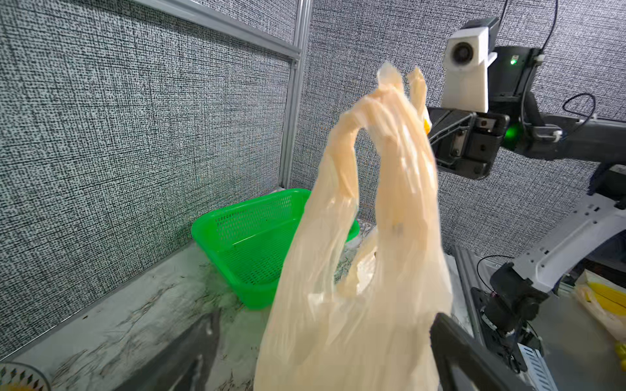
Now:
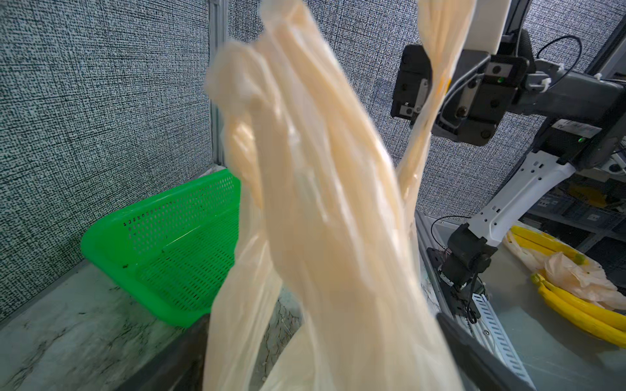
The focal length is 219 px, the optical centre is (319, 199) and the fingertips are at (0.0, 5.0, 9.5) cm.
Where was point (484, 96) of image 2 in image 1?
[475, 142]
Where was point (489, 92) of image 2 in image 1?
[478, 139]
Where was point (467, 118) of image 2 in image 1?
[461, 158]
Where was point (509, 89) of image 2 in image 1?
[493, 137]
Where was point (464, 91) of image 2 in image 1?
[455, 138]
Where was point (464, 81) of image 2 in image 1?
[447, 131]
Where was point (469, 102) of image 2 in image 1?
[460, 146]
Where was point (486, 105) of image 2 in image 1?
[477, 148]
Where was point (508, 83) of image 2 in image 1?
[494, 133]
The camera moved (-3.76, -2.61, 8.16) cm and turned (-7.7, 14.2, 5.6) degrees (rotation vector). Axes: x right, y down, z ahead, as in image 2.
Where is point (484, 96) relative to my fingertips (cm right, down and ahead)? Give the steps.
Match in image 1: (475, 142)
Lens distortion: small
Corrected for the turn = (475, 142) rotated by (7.7, -14.2, -5.6) degrees = (402, 107)
Shift in x = 402 - 484 = -82 px
Pixels from centre = 402 - 319 = 83 px
Depth = (focal length · move right - pixels from centre · move ahead) / shift = (219 · (-3.76) - 83 · 8.16) / (-82) = (-823.44 - 677.28) / (-82) = -1500.72 / (-82) = 18.3 cm
Right of the camera ≈ 13.8 cm
Down from the camera ≈ -8.1 cm
Offset = (right, down, depth) - fingertips = (13.8, -8.1, 18.3) - (0.0, 5.0, 9.5) = (13.8, -13.1, 8.8) cm
Would closing now pinch that exact spot? no
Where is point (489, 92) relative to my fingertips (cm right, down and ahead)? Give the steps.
Match in image 1: (478, 139)
Lens distortion: small
Corrected for the turn = (478, 139) rotated by (7.7, -14.2, -5.6) degrees = (405, 104)
Shift in x = 405 - 489 = -84 px
Pixels from centre = 405 - 319 = 86 px
Depth = (focal length · move right - pixels from centre · move ahead) / shift = (219 · (-3.76) - 86 · 8.16) / (-84) = (-823.44 - 701.76) / (-84) = -1525.2 / (-84) = 18.2 cm
Right of the camera ≈ 14.1 cm
Down from the camera ≈ -8.3 cm
Offset = (right, down, depth) - fingertips = (14.1, -8.3, 18.2) - (0.0, 5.0, 9.5) = (14.1, -13.3, 8.7) cm
Would closing now pinch that exact spot? no
